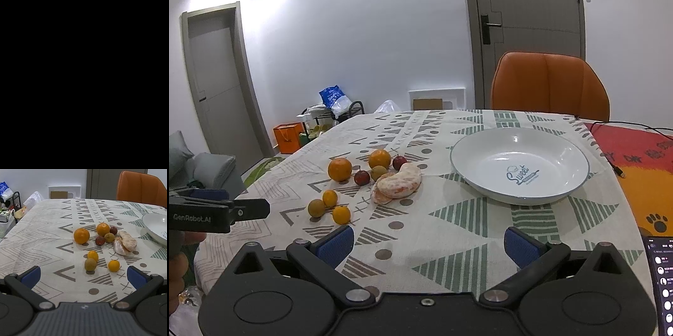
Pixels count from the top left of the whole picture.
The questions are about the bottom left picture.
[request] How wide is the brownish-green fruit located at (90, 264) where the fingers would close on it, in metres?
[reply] 0.025 metres.
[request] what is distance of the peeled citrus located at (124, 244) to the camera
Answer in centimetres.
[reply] 30.1 centimetres.
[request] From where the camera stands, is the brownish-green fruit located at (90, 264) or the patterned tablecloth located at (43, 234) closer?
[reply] The brownish-green fruit.
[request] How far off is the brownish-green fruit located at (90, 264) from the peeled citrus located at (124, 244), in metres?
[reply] 0.102 metres.
